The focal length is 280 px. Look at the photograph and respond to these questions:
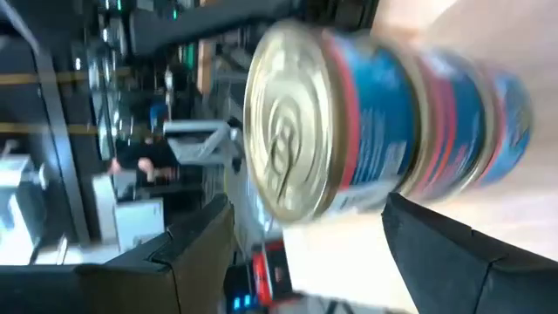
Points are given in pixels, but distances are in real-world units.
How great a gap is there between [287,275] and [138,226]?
282.7cm

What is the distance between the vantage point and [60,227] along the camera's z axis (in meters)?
3.973

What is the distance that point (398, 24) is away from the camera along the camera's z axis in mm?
384

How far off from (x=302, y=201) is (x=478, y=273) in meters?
0.063

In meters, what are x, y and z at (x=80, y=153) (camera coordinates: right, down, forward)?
(-2.746, -0.093, 3.820)

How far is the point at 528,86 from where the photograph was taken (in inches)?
5.55

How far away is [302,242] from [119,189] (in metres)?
4.475

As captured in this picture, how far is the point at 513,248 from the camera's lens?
0.063 meters

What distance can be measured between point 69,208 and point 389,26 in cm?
484.8

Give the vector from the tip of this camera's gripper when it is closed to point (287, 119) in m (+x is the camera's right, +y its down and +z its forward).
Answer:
(-0.008, -0.036, 0.009)

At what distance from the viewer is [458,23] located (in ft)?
0.558

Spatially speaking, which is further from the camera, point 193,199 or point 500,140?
point 193,199

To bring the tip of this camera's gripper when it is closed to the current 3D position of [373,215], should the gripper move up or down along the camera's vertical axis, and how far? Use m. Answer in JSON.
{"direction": "down", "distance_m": 0.030}

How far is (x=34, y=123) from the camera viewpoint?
3.547 m

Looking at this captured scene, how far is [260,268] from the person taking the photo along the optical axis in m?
2.360

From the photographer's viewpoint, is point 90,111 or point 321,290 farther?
point 90,111

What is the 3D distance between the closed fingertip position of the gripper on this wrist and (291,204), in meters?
0.013

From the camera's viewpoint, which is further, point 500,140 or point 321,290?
point 321,290

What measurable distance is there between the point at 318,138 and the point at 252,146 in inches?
2.14

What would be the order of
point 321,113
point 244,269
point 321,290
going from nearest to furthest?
point 321,113 < point 321,290 < point 244,269

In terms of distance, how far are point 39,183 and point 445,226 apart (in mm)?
4944

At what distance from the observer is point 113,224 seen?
4.246 metres

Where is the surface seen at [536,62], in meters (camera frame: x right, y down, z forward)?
(0.125, -0.048, 0.137)

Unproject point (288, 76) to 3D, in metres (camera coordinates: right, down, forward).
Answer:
(0.003, -0.034, 0.116)

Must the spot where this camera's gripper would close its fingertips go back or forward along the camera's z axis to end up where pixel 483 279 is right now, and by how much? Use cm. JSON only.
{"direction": "back", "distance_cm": 5.1}

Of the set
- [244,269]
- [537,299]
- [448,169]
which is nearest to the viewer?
[537,299]

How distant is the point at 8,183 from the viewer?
3497mm
